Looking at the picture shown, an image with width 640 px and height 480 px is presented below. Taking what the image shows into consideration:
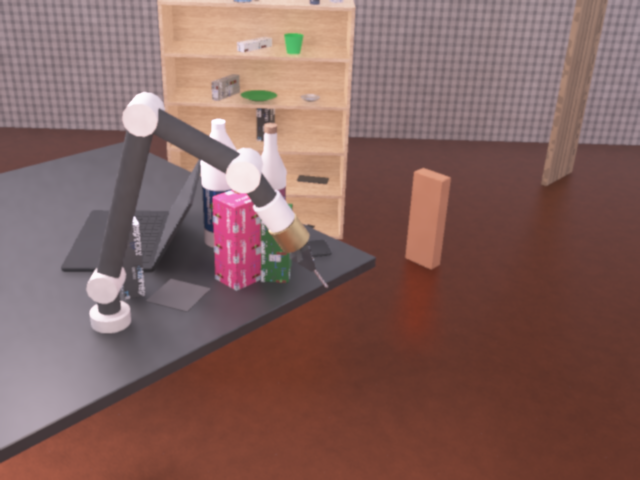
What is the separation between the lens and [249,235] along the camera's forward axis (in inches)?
62.23

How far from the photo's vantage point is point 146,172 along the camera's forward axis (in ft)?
7.220

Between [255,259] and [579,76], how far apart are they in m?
3.043

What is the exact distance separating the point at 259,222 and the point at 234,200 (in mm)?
80

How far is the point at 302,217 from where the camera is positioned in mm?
3702

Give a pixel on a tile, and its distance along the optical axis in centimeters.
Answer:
[178,295], 158.3 centimeters

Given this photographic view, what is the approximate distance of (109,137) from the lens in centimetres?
469.3

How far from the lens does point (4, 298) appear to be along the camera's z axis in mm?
1552

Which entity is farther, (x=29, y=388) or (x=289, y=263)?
(x=289, y=263)

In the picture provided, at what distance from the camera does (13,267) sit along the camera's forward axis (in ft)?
5.478

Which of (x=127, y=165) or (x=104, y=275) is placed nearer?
(x=127, y=165)

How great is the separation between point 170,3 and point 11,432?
2239 mm

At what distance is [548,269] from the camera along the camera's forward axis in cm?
333.7

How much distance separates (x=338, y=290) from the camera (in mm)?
3106

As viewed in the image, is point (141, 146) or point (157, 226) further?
point (157, 226)

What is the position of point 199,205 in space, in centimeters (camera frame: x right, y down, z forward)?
(-33.4, -9.6, 200.4)

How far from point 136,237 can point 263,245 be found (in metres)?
0.276

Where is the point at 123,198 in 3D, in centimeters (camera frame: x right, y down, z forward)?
(-36.1, -7.6, 132.7)
